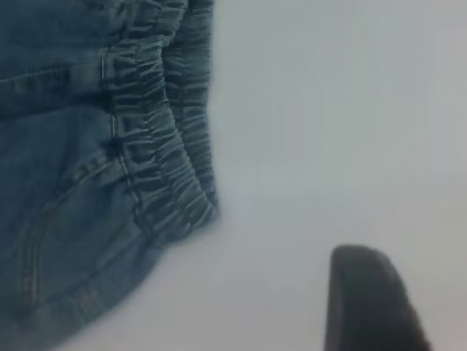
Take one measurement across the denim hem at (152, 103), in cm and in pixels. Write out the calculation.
Actual span ≈ 6.3 cm
Edge pixels: (113, 104), (206, 103)
Apparent span = sqrt((206 - 113)^2 + (104 - 103)^2) = 93 px
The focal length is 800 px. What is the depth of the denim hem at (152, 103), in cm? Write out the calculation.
Distance from the camera = focal length * actual span / apparent span = 800 * 6.3 / 93 = 54.2 cm
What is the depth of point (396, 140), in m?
0.51
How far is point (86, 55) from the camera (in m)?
0.58
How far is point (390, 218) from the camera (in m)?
0.48
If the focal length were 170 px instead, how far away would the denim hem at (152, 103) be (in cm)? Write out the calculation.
Distance from the camera = focal length * actual span / apparent span = 170 * 6.3 / 93 = 11.5 cm
